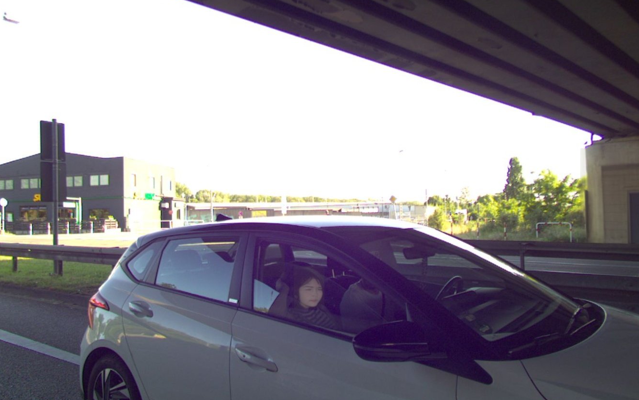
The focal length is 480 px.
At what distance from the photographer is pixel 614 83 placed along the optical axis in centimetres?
1694

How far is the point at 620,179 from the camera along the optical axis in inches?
868

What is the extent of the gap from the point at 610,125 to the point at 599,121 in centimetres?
132

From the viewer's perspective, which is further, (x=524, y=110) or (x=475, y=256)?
(x=524, y=110)

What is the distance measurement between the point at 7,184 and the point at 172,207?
58.1ft

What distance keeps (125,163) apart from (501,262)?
159ft

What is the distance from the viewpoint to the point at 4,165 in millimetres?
49168

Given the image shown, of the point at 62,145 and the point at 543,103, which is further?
the point at 543,103

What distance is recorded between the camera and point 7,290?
897 centimetres

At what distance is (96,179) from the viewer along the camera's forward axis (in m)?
46.9

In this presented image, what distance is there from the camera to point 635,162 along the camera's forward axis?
857 inches

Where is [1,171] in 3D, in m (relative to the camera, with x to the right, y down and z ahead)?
(-34.67, -3.01, 49.30)

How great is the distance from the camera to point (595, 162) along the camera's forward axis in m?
22.7

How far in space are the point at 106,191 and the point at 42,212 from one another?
9.50m

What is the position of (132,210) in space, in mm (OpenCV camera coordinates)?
(-19187, 1001, 47485)

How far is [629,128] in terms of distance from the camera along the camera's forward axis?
21465mm

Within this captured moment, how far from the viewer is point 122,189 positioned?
4614 cm

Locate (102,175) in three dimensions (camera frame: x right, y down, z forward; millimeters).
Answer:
(-21958, -2421, 46703)

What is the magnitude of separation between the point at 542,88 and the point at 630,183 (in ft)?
33.1

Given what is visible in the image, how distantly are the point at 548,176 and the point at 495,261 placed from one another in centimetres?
5309

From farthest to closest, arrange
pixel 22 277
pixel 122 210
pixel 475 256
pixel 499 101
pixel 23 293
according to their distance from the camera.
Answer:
1. pixel 122 210
2. pixel 499 101
3. pixel 22 277
4. pixel 23 293
5. pixel 475 256

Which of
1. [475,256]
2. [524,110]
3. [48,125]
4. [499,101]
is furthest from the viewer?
[524,110]
